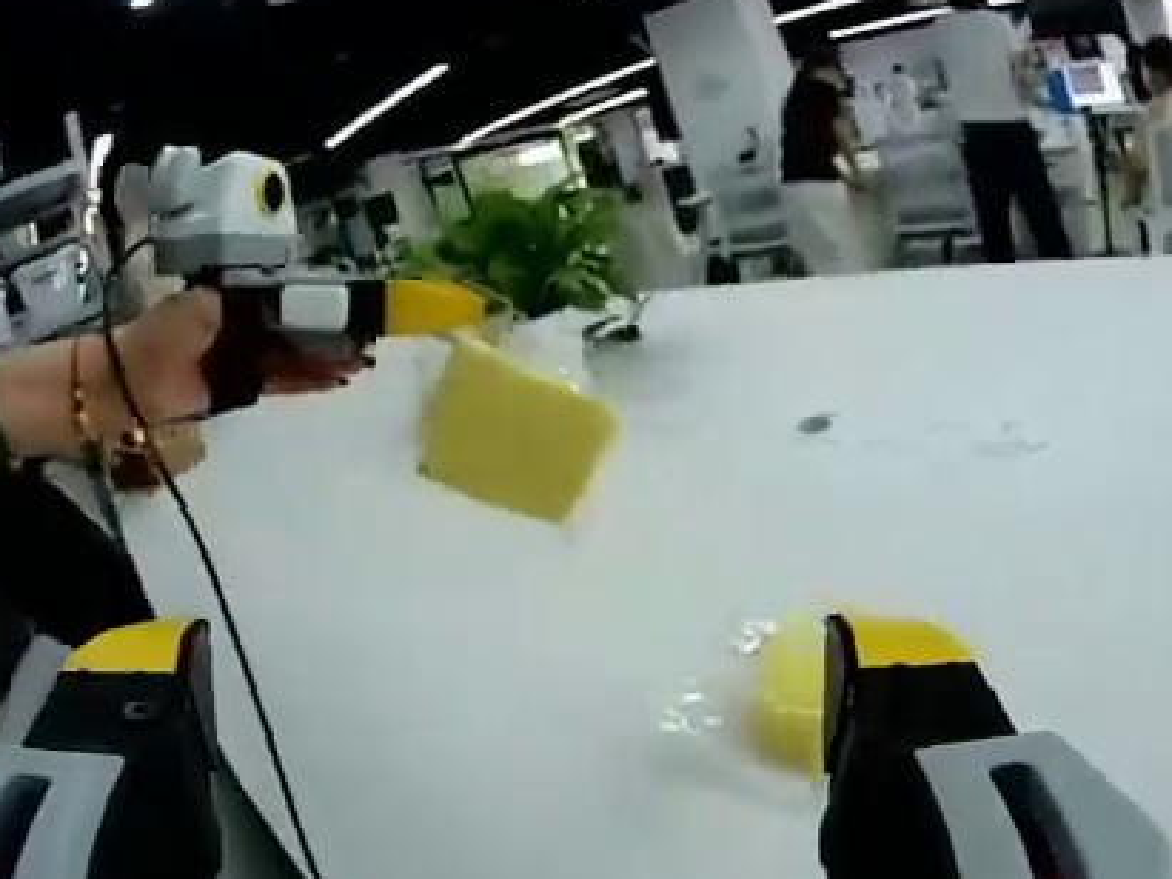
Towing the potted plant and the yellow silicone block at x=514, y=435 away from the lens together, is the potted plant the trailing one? No
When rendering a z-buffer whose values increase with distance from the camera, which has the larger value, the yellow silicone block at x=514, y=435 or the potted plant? The potted plant
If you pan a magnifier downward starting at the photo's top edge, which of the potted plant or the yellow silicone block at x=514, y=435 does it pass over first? The potted plant
